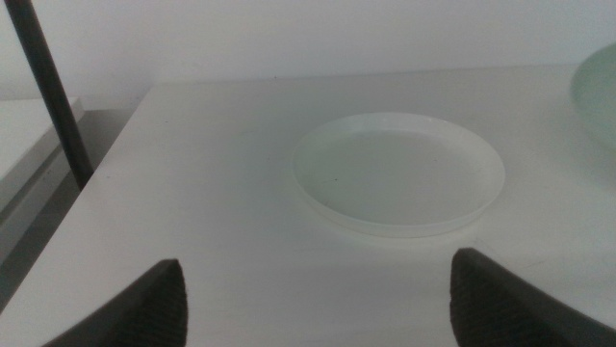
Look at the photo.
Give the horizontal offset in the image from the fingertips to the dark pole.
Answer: 24.0 cm left
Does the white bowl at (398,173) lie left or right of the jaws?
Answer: right
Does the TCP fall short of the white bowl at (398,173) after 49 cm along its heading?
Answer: no
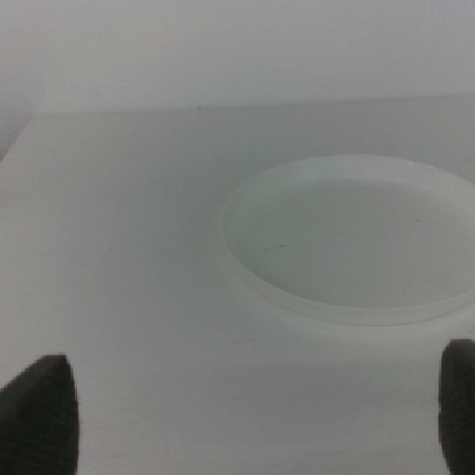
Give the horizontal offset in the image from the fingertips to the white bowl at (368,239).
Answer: 8.1 cm right
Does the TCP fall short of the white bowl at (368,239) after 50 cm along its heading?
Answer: no
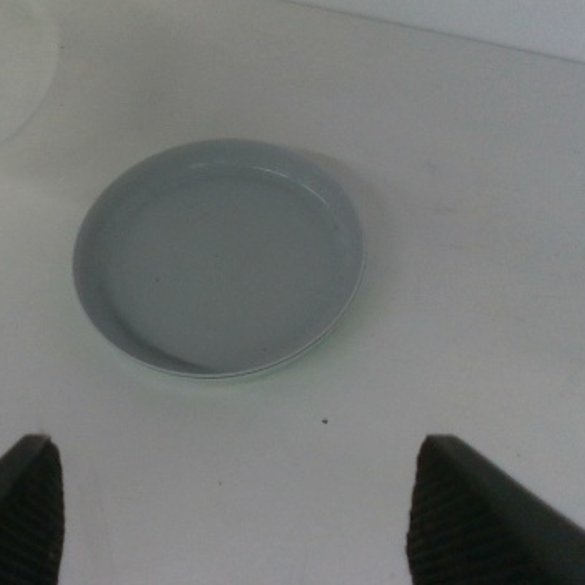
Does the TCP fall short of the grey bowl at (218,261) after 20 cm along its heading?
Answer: yes
